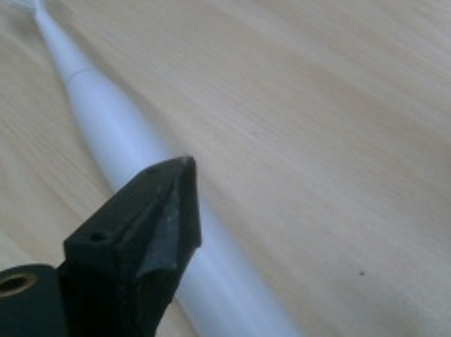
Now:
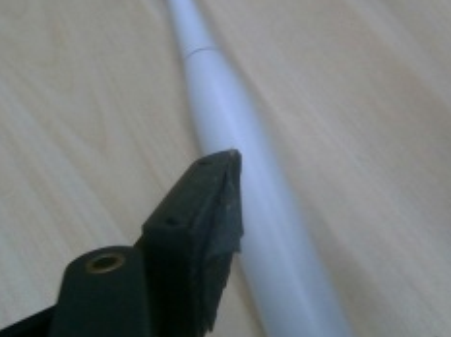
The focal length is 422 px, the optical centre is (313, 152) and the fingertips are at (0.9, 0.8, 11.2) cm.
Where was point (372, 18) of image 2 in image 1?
[246, 16]
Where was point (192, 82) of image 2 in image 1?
[77, 103]
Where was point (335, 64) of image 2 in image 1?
[219, 61]
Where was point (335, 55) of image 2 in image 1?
[218, 53]
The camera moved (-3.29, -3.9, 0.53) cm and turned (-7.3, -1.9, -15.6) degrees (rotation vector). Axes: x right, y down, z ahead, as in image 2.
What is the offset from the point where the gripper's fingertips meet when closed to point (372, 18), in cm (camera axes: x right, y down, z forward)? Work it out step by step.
In image 1: (246, 16)
Lens distortion: small
With the camera's turn undone = (246, 16) rotated by (7.3, 1.9, 15.6) degrees = (305, -57)
Parallax in y = -57 - 18 = -75 px
Pixels from centre = -57 - 152 = -209 px
Depth = (focal length · move down - pixels from centre · move ahead) / parallax = (422 · (-3.9) - (-209) · 0.53) / (-75) = (-1645.8 - (-110.77)) / (-75) = -1535.03 / (-75) = 20.5 cm
Right of the camera = (x - centre x) · depth / focal length = (372 - 313) · 20.5 / 422 = 2.9 cm
Down from the camera = (y - centre y) · depth / focal length = (18 - 152) · 20.5 / 422 = -6.5 cm
From the fingertips = (right, down, depth) - fingertips = (2.9, -6.5, 20.5) - (0.9, 0.8, 11.2) = (2.0, -7.3, 9.3) cm
If I closed now, would that point be between the fingertips? no
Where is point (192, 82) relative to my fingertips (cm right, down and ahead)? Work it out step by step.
In image 1: (77, 103)
Lens distortion: small
With the camera's turn undone = (77, 103) rotated by (7.3, 1.9, 15.6) degrees = (117, -12)
Parallax in y = -12 - 82 = -94 px
Pixels from centre = -12 - 152 = -164 px
Depth = (focal length · move down - pixels from centre · move ahead) / parallax = (422 · (-3.9) - (-164) · 0.53) / (-94) = (-1645.8 - (-86.92)) / (-94) = -1558.88 / (-94) = 16.6 cm
Right of the camera = (x - centre x) · depth / focal length = (192 - 313) · 16.6 / 422 = -4.8 cm
Down from the camera = (y - centre y) · depth / focal length = (82 - 152) · 16.6 / 422 = -2.8 cm
From the fingertips = (right, down, depth) - fingertips = (-4.8, -2.8, 16.6) - (0.9, 0.8, 11.2) = (-5.7, -3.6, 5.4) cm
If I closed now, would that point be between the fingertips? no
